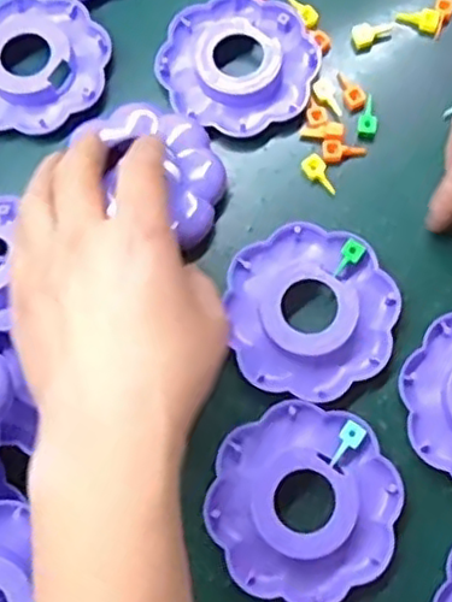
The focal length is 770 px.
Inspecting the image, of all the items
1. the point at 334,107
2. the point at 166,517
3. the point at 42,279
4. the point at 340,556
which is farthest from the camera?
the point at 334,107

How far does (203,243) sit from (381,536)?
6.52 inches

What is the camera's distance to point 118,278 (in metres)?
0.30

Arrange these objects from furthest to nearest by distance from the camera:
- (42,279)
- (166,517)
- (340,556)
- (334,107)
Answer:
(334,107)
(340,556)
(42,279)
(166,517)

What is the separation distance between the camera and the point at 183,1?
440 millimetres

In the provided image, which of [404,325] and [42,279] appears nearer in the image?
[42,279]

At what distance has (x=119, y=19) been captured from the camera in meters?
0.44

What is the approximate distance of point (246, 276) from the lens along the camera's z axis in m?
0.39

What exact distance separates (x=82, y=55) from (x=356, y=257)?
0.19 m

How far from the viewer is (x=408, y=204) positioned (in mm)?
399

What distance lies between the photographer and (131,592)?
0.808ft

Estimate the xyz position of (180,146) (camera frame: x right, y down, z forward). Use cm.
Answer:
(-2.3, -8.0, 39.3)

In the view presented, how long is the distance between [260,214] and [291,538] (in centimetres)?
16.1

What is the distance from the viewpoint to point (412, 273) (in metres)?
0.39

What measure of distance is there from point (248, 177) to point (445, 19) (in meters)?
0.15

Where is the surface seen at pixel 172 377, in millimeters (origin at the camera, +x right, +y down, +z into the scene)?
(-19, 27, 282)

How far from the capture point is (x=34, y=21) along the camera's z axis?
42.5cm

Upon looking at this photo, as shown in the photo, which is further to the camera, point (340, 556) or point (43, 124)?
point (43, 124)

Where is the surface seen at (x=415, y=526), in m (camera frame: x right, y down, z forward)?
(0.088, 0.104, 0.358)

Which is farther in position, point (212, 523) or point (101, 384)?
point (212, 523)

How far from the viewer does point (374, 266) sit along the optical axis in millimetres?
380

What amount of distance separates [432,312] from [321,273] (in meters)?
0.06

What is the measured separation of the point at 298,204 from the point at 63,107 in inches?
5.46
